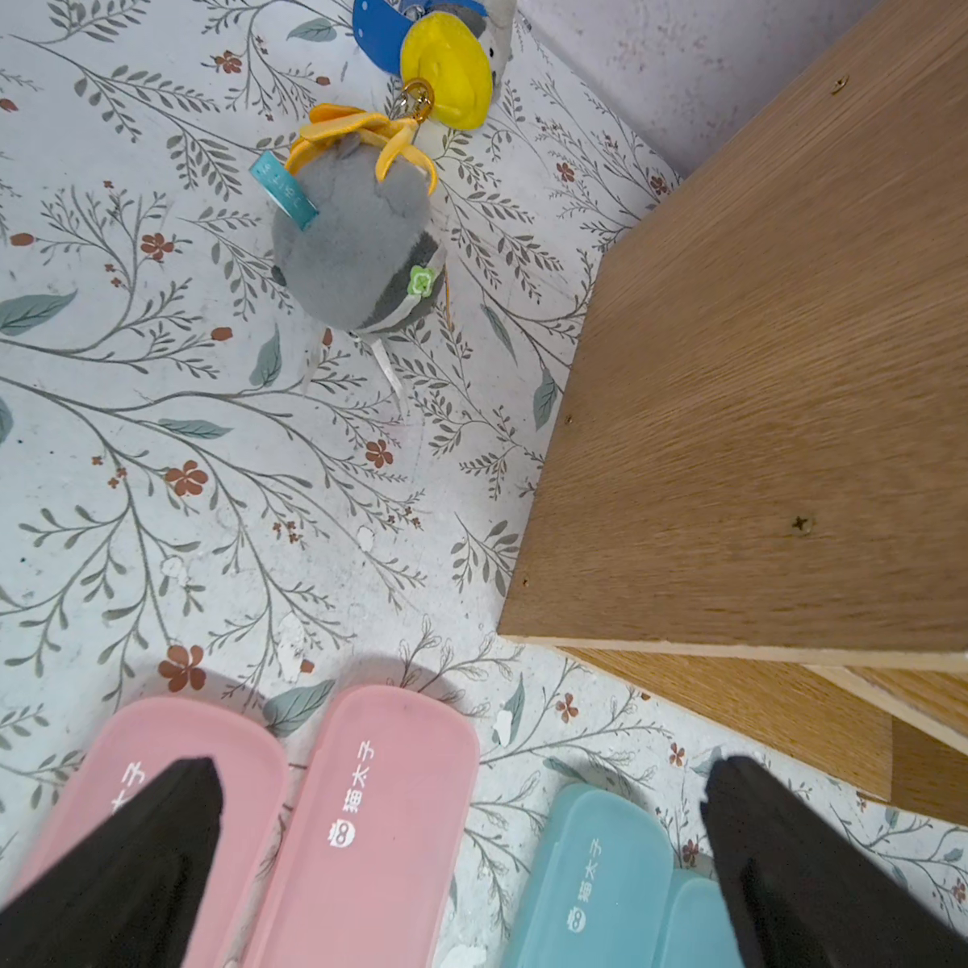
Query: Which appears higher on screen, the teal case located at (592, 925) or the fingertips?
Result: the fingertips
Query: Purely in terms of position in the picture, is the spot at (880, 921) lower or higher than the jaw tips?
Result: lower
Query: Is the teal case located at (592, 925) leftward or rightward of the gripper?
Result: right
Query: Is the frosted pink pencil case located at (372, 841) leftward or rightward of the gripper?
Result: left
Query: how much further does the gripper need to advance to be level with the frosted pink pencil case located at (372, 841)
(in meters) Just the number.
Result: 0.074
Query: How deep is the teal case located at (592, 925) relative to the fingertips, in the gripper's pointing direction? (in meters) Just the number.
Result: 0.080
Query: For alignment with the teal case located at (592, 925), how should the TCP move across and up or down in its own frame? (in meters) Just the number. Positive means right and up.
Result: [0.056, -0.211]
